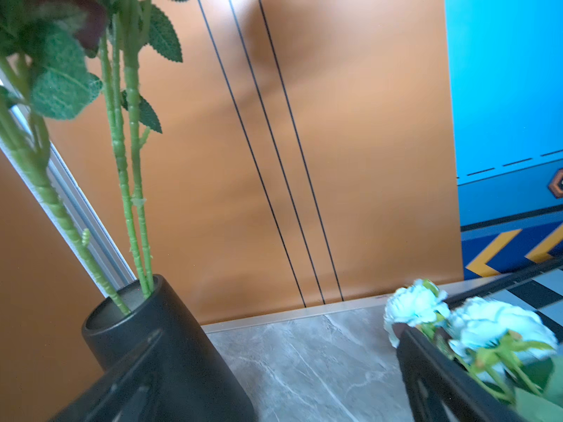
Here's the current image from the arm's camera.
how far ahead along the gripper direction is the stem located at [112, 95]
A rough figure will do.
=> Approx. 9 centimetres.
Ignoring left-right and up-down, how far ahead of the fingers along the tool axis is the black vase located at [201, 393]? A rough figure will do.
=> Approx. 6 centimetres.
What horizontal-and-vertical displacement aligns the gripper with the stem located at [112, 95]? A rough figure will do.
=> Left by 10 centimetres; up by 8 centimetres.
What's the horizontal offset of the black vase located at [201, 393] from the tool tip in this view? A rough figure will do.
=> Left by 8 centimetres.
